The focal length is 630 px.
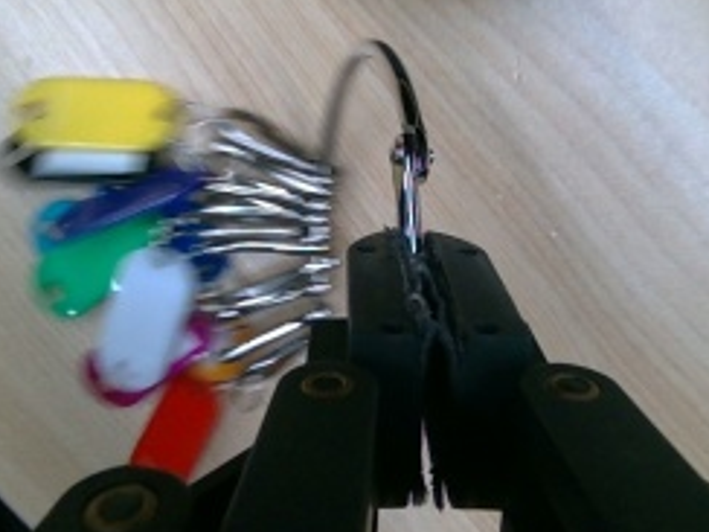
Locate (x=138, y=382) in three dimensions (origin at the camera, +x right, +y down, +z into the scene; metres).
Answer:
(-0.066, 0.036, 0.193)

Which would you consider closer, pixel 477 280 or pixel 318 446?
pixel 318 446

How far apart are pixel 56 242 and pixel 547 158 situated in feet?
0.490

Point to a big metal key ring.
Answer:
(393, 97)

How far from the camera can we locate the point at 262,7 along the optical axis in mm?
182

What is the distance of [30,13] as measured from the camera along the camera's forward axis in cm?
18.4

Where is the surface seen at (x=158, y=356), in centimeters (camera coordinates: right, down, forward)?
(-5.9, 2.7, 19.0)

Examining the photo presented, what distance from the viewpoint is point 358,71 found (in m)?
0.185

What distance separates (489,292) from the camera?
0.303ft

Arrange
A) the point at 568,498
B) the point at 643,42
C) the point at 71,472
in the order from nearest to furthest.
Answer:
1. the point at 568,498
2. the point at 643,42
3. the point at 71,472

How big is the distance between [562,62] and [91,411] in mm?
183

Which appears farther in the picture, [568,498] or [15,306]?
[15,306]

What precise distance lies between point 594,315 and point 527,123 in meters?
0.063

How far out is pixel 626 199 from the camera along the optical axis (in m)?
0.190

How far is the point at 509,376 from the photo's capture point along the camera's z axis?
0.263 feet

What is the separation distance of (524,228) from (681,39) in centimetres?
7.0

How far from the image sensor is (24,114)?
188 millimetres

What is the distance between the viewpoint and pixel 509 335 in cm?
8.0
